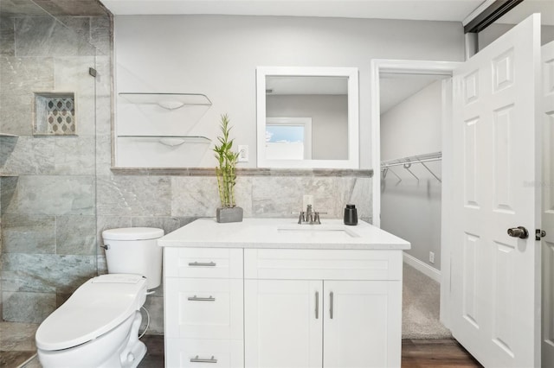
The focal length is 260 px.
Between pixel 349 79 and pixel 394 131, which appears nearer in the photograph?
pixel 349 79

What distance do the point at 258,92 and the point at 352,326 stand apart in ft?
5.16

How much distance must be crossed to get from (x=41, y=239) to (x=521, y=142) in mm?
2858

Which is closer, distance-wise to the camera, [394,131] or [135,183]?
[135,183]

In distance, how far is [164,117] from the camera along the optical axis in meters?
1.88

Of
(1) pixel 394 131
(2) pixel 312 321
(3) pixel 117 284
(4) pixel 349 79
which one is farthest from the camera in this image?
(1) pixel 394 131

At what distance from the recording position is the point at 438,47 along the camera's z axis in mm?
1899

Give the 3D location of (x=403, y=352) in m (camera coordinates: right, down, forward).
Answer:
(0.87, 1.15, 1.75)

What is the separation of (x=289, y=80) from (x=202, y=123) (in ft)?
2.33

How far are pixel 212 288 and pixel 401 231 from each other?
3149 mm

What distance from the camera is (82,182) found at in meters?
1.82

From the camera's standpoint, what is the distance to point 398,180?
3.64 meters

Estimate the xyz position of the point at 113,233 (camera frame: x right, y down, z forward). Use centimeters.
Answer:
(-104, 32, 163)

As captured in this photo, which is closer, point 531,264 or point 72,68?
point 531,264

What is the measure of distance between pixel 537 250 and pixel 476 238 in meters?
0.40

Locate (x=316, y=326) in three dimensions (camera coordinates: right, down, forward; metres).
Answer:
(0.19, 0.70, 1.25)

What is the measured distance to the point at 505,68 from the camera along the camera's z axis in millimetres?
1435

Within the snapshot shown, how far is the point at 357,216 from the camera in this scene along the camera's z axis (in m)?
1.66

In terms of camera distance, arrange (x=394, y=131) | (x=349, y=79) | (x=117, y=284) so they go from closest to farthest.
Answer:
(x=117, y=284), (x=349, y=79), (x=394, y=131)

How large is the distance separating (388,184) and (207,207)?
9.92ft

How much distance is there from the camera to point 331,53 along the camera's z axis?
188cm

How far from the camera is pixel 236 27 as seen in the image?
1.87 m

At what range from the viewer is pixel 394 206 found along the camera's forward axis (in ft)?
12.3
